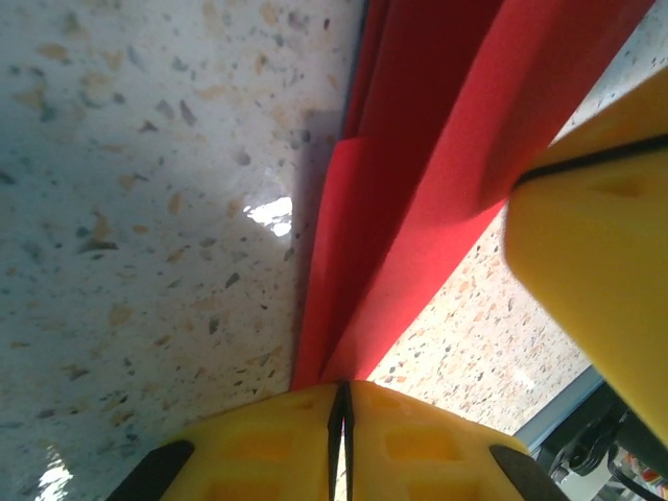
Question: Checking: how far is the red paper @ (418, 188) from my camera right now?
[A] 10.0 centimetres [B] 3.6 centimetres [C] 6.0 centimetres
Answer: [C]

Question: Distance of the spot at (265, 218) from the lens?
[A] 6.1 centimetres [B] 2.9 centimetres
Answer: [A]

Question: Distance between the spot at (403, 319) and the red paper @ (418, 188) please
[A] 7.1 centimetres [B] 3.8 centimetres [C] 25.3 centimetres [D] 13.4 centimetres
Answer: [B]

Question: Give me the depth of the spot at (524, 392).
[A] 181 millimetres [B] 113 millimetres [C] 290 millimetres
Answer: [A]

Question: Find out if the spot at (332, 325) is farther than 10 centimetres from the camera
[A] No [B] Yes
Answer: [A]

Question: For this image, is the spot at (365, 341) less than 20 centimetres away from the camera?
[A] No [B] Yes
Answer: [B]

